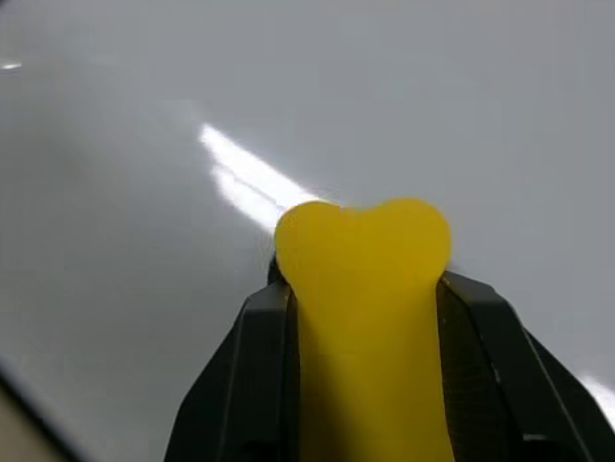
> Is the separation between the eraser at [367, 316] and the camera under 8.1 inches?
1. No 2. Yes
2
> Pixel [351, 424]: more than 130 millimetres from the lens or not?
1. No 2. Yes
1
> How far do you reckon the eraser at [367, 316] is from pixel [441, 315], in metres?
0.013 metres
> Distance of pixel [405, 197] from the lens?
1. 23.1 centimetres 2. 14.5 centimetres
2
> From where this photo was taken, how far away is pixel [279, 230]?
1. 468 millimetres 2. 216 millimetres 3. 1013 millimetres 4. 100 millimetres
4
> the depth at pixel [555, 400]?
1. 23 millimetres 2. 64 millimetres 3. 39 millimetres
2
